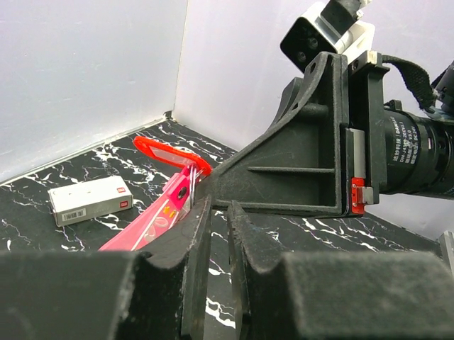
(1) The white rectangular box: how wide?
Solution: 0.061 metres
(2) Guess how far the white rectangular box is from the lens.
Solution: 0.413 metres
